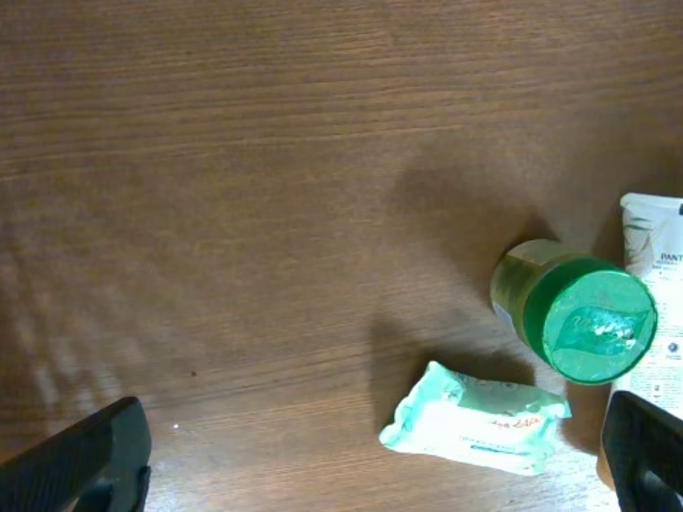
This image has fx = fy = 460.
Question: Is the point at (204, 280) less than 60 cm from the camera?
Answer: yes

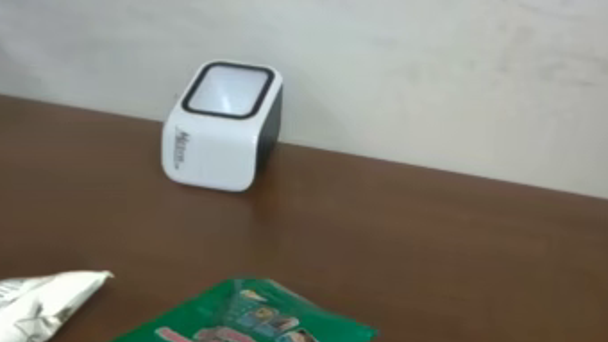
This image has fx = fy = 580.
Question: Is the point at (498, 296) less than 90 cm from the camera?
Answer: yes

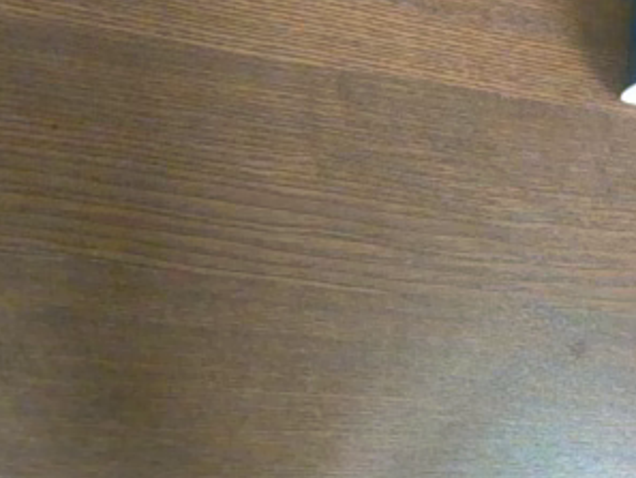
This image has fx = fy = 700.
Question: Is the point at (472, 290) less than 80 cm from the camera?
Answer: yes

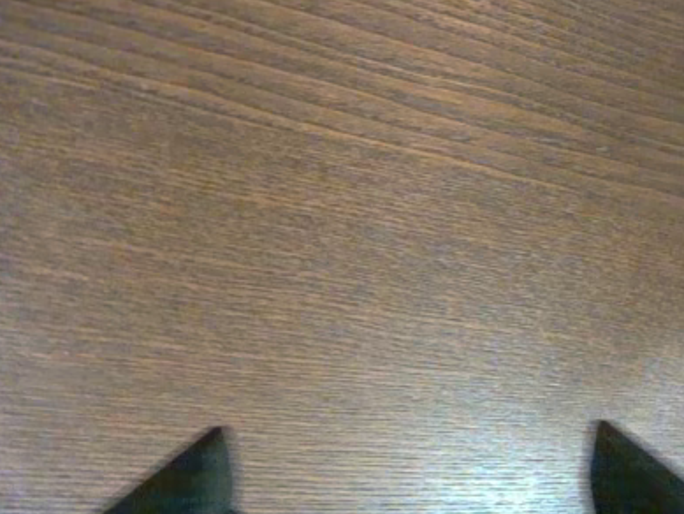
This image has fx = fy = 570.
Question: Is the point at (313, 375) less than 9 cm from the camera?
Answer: no

